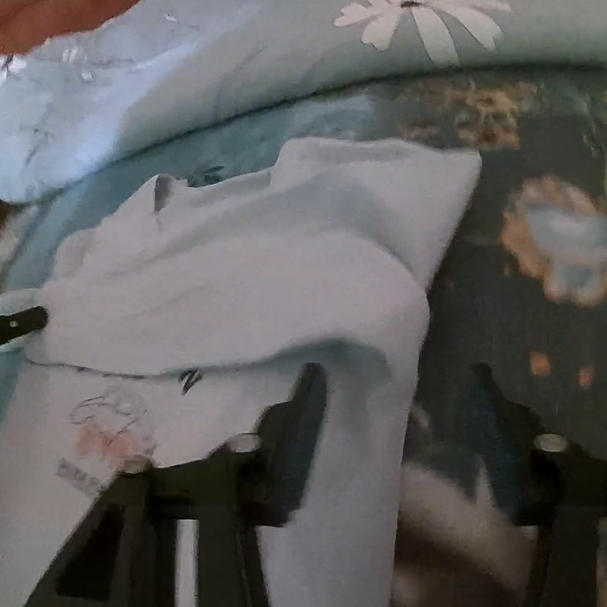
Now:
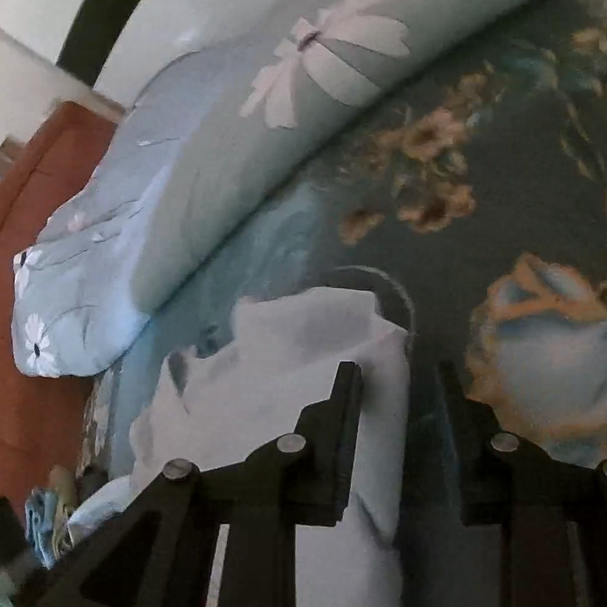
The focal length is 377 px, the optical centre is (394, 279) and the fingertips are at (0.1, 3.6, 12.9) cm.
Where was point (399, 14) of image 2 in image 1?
[501, 22]
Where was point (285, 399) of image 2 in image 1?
[313, 224]
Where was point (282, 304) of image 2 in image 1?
[354, 145]
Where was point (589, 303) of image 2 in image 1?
[588, 207]
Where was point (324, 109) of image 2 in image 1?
[411, 53]
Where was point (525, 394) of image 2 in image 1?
[544, 238]
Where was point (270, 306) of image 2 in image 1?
[338, 145]
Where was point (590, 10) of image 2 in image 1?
out of view
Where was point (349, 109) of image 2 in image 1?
[429, 63]
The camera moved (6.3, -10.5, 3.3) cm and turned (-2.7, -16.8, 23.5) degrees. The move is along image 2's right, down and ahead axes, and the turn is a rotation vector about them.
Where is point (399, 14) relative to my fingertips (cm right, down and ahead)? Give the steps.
Match in image 1: (501, 22)
Lens distortion: large, but it mostly cancels out here
Corrected for the turn = (501, 22) rotated by (2.7, 16.8, -23.5) degrees = (500, -79)
Shift in x = 500 − 399 = 101 px
Pixels from centre = 500 − 394 = 106 px
Depth = (focal length × move right − pixels from centre × move ahead) / shift = (377 × 6.3 − 106 × 3.3) / 101 = (2375.1 − 349.8) / 101 = 2025.3 / 101 = 20.1 cm
Right of the camera ≈ 0.3 cm
Down from the camera ≈ -17.3 cm
Offset = (right, down, depth) − fingertips = (0.3, -17.3, 20.1) − (0.1, 3.6, 12.9) = (0.2, -20.9, 7.2) cm
Would closing now pinch that exact spot? no
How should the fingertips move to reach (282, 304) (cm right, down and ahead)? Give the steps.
Match in image 1: (354, 145)
Lens distortion: small
Corrected for the turn = (354, 145) rotated by (2.7, 16.8, -23.5) degrees = (408, 131)
Shift in y = 131 − 304 = -173 px
Pixels from centre = 131 − 279 = -148 px
Depth = (focal length × move down − pixels from centre × move ahead) / shift = (377 × (-10.5) − (-148) × 3.3) / (-173) = (-3958.5 − (-488.4)) / (-173) = -3470.1 / (-173) = 20.1 cm
Right of the camera = (x − centre x) × depth / focal length = (282 − 394) × 20.1 / 377 = -6.0 cm
Down from the camera = (y − centre y) × depth / focal length = (304 − 279) × 20.1 / 377 = 1.3 cm
Offset = (right, down, depth) − fingertips = (-6.0, 1.3, 20.1) − (0.1, 3.6, 12.9) = (-6.1, -2.3, 7.2) cm
Would closing now pinch that exact spot? no
